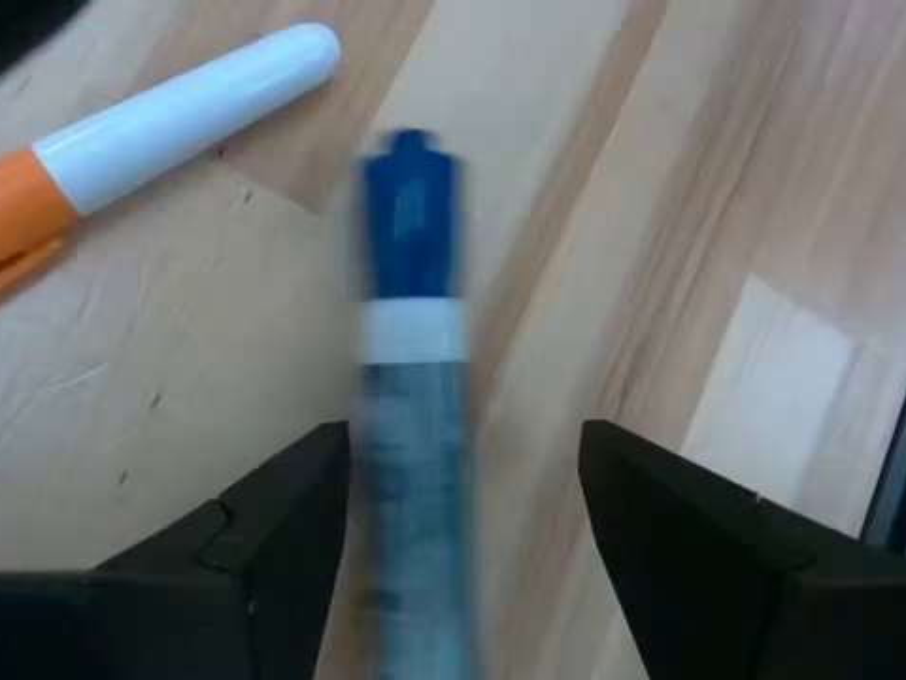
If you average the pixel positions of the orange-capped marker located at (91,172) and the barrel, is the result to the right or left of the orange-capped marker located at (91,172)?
right
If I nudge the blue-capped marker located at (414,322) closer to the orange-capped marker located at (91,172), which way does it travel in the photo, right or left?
left
